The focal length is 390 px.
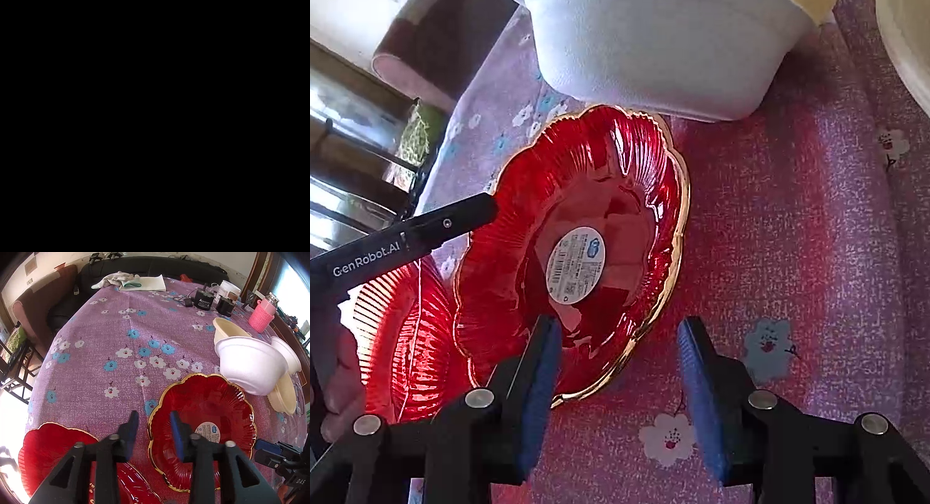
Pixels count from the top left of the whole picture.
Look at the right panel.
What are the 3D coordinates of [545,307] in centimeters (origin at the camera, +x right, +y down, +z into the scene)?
(-4.1, 3.1, 21.1)

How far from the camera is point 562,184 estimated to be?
0.769ft

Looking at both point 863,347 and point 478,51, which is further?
point 478,51

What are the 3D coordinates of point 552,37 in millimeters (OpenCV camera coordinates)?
(-25, -78, 123)

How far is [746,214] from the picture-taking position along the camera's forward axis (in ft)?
0.50

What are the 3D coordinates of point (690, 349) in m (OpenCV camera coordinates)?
(0.020, 0.027, 0.105)

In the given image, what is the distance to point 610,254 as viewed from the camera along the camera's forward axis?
194 millimetres

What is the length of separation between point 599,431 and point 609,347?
0.04 meters

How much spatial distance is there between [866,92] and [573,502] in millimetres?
224

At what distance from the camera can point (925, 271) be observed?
0.10 metres

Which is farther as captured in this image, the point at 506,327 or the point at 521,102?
the point at 521,102

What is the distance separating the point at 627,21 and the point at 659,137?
0.07 meters

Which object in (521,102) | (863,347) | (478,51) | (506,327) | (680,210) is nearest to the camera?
(863,347)

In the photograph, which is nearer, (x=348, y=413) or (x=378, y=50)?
(x=348, y=413)

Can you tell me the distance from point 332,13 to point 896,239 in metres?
3.44

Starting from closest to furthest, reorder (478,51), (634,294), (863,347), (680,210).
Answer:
(863,347) → (680,210) → (634,294) → (478,51)

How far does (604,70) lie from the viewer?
120 millimetres

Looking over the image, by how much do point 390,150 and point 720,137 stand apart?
346.0 cm

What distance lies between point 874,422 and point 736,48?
0.11 meters

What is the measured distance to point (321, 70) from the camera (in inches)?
88.15

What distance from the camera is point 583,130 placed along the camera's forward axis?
0.21 meters

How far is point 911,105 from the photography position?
0.377 ft

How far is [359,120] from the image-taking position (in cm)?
259.2
